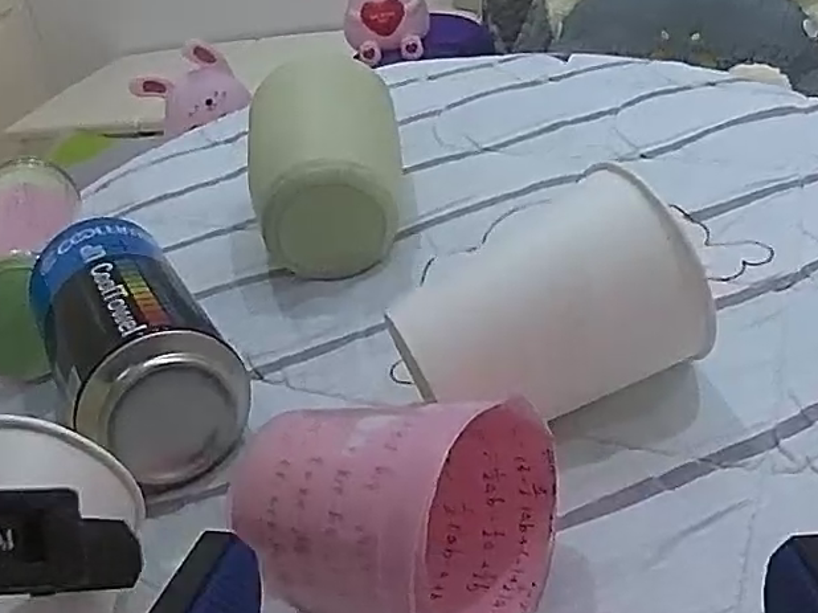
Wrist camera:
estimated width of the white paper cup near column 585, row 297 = 6.1cm
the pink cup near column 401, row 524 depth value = 17.0cm
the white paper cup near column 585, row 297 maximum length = 9.0cm
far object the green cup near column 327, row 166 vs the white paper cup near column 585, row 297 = the green cup
